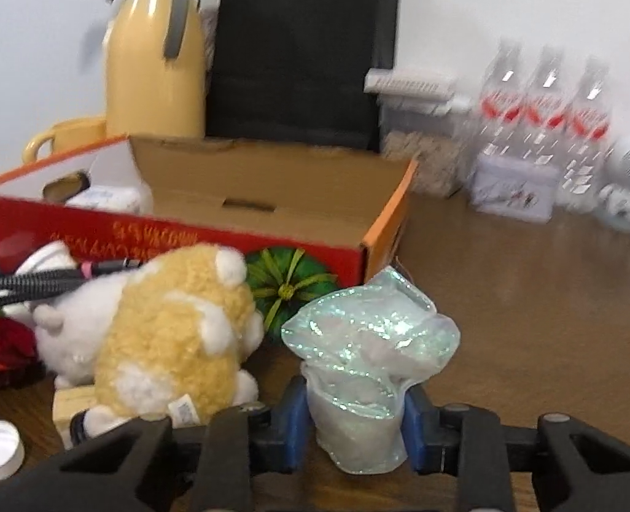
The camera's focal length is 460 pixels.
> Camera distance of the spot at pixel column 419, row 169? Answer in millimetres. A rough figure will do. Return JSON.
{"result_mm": 554}
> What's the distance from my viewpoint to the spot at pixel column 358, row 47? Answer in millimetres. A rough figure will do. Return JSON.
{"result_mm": 540}
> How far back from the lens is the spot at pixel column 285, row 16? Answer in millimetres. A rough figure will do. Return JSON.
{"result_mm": 572}
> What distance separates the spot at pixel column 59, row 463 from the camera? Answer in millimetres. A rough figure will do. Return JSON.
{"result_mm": 67}
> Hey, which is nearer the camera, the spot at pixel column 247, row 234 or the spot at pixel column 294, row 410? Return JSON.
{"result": "spot at pixel column 294, row 410"}
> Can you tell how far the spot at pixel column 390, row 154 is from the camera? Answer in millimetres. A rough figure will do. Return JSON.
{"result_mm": 566}
